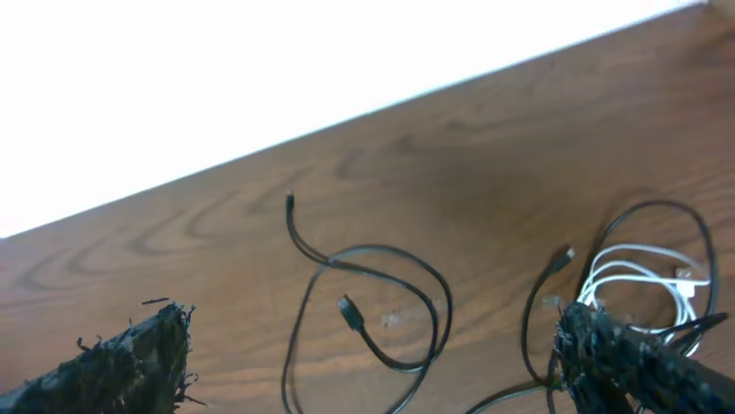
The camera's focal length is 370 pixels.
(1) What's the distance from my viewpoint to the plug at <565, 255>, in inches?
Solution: around 15.6 inches
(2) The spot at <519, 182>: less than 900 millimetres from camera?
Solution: yes
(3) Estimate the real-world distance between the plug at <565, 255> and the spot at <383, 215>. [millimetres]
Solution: around 211 millimetres
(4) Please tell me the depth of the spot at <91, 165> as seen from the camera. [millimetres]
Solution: around 541 millimetres
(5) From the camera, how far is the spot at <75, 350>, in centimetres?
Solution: around 50.0 centimetres
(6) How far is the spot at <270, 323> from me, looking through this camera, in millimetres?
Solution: around 447 millimetres
